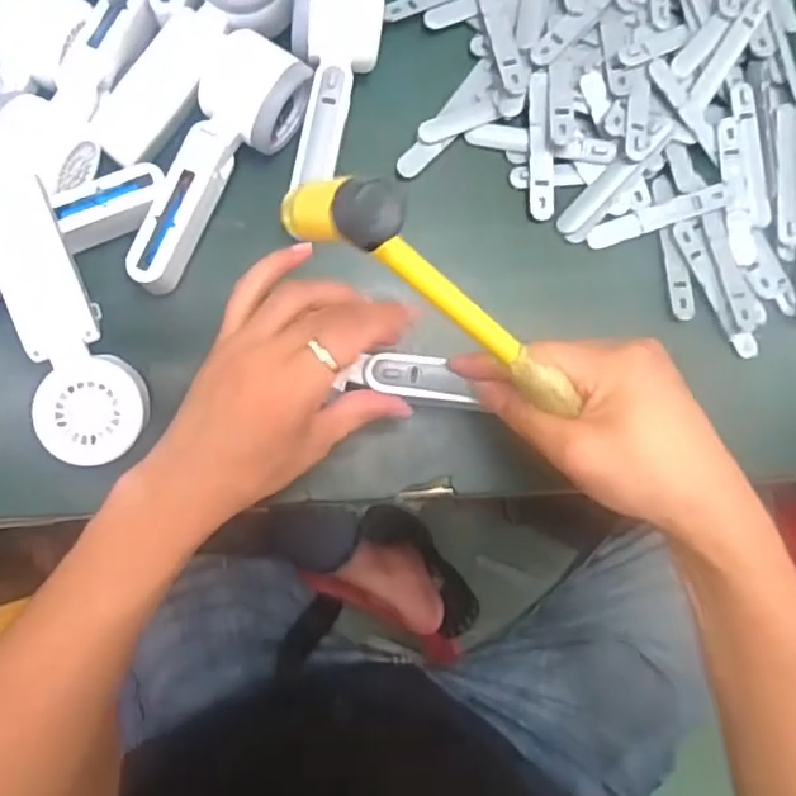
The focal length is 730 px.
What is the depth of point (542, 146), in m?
0.463
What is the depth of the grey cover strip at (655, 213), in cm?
46.6
